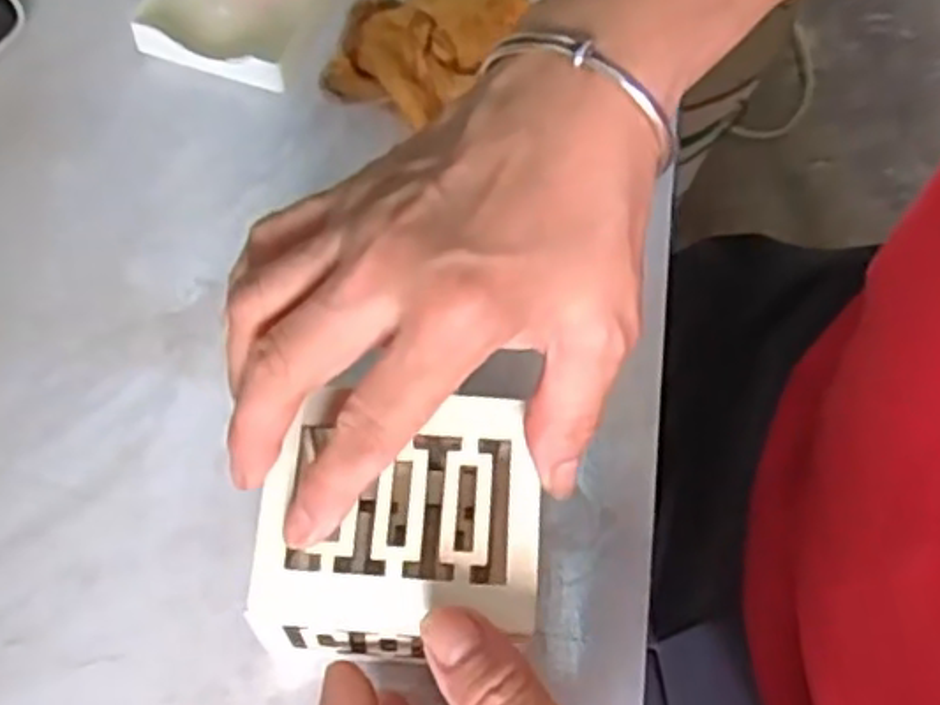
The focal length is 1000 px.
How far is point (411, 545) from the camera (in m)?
0.280
